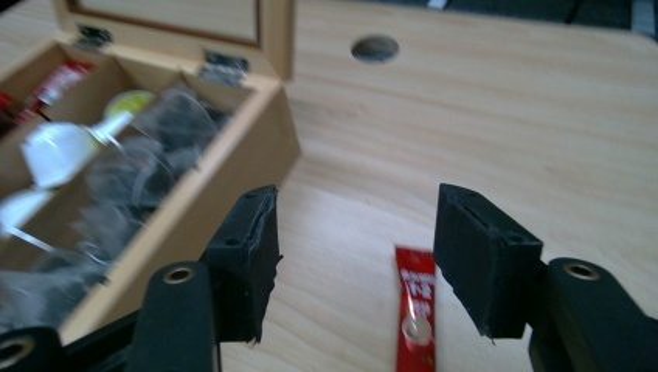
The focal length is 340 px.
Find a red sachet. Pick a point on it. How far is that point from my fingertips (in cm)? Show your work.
Where the fingertips would meet: pixel (355, 205), depth ≈ 11.2 cm
Red sachet: pixel (416, 267), depth ≈ 20.6 cm
Ahead = object depth − fingertip depth = 20.6 − 11.2 = 9.4 cm
Right of the fingertips ≈ 4.5 cm
Down from the fingertips ≈ 4.3 cm
Distance = √(ahead² + right² + down²) = √(9.4² + 4.5² + 4.3²) = 11.3 cm
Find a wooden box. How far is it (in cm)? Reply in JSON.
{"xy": [173, 47], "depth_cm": 24.6}
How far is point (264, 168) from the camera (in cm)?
23.4
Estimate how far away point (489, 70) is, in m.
0.31
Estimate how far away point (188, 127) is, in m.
0.22
